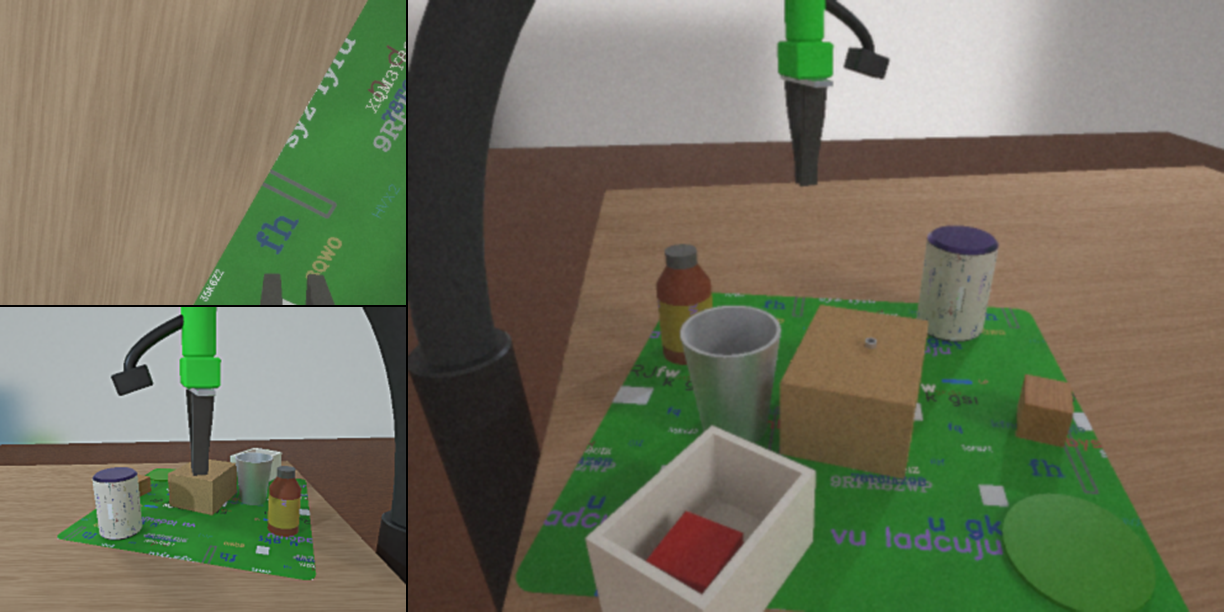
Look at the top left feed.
[request] Looking at this photo, what's the depth of the spot at <57, 205> in cm? Roughly is fine.
[reply] The camera is 27 cm from the spot at <57, 205>.
[request] the depth at the spot at <236, 168> in cm? Roughly is fine.
[reply] The depth is 26 cm.
[request] From where this photo was taken, how far away is the spot at <259, 258> in cm? Roughly is fine.
[reply] That's 27 cm.
[request] What's the depth of the spot at <175, 77> in this frame in cm? Roughly is fine.
[reply] Approximately 25 cm.
[request] Range to the spot at <145, 140> in cm? Roughly is fine.
[reply] Maybe 26 cm.
